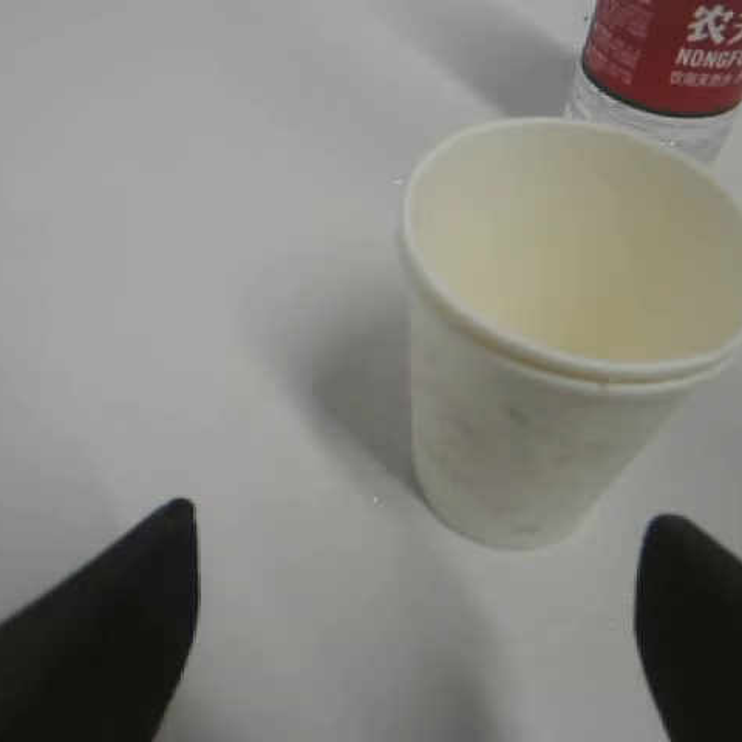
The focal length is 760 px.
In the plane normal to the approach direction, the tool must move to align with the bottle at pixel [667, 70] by 0.086 meters right and 0.067 meters up.
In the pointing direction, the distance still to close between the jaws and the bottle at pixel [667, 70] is 0.185 meters.
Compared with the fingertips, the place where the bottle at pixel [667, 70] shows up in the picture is higher.
